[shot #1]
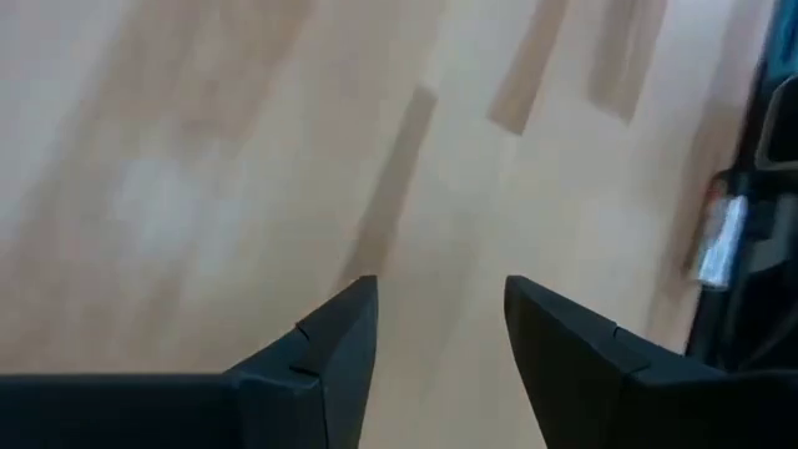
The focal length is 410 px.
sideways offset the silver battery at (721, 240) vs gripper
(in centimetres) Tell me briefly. About 12 cm right, I think.
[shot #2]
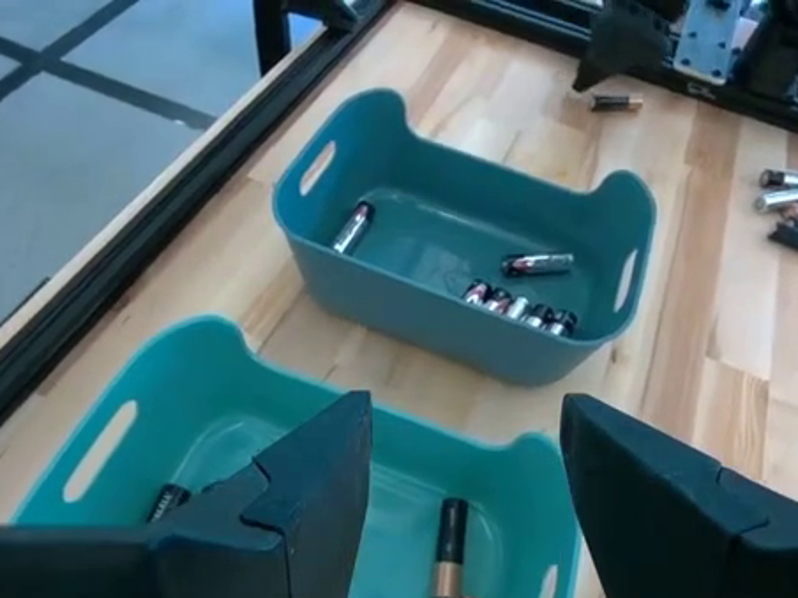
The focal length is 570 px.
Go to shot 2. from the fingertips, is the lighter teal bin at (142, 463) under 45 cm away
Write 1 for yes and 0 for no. 1
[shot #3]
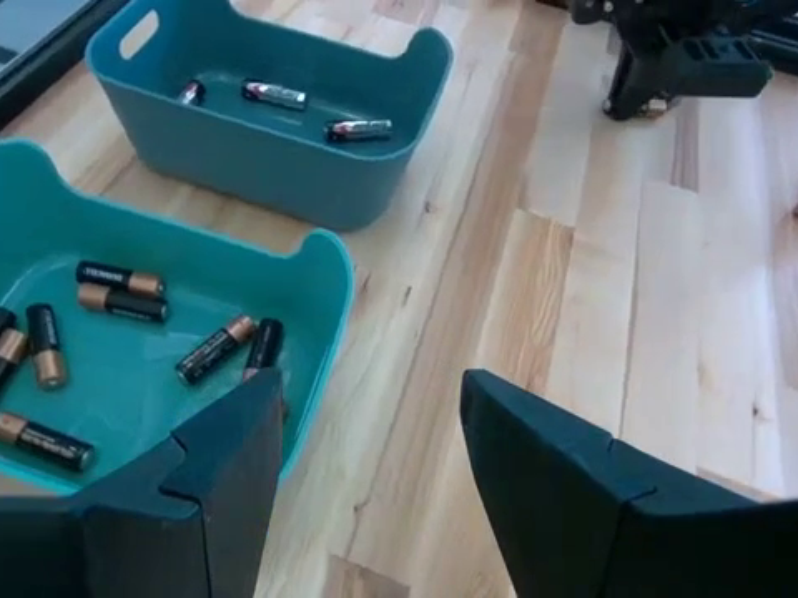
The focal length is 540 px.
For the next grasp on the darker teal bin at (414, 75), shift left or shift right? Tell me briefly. Should be right.
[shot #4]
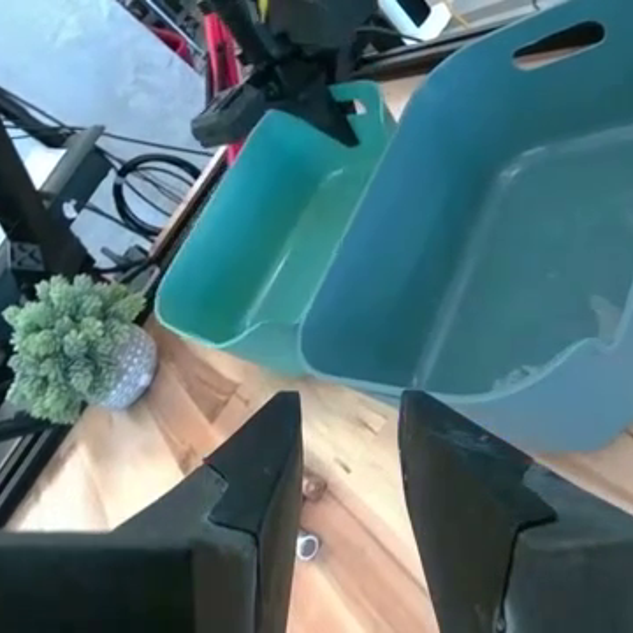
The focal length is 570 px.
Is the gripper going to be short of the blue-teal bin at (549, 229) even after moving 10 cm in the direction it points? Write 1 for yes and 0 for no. 1
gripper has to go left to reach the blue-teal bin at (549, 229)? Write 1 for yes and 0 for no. 0
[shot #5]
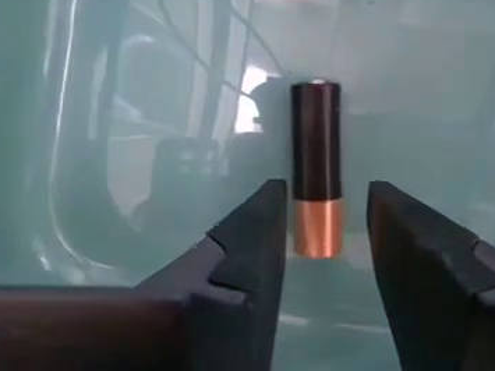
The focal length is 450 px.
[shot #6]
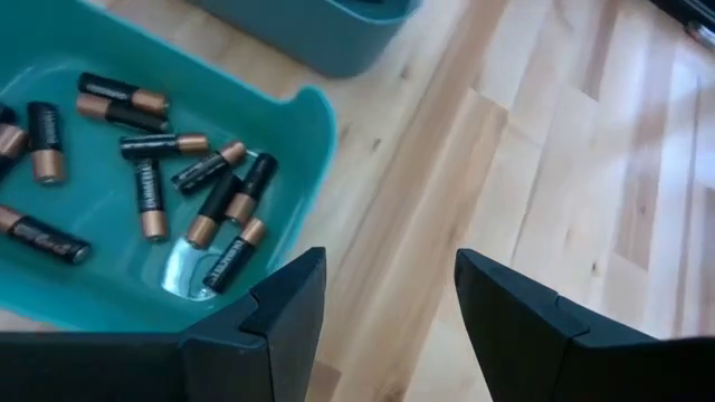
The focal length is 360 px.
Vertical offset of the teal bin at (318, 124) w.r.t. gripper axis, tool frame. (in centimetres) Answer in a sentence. Go 3 cm up.
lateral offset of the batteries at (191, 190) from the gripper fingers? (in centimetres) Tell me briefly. Probably 11 cm left.
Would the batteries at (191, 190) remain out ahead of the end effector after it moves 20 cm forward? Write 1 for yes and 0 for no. 0
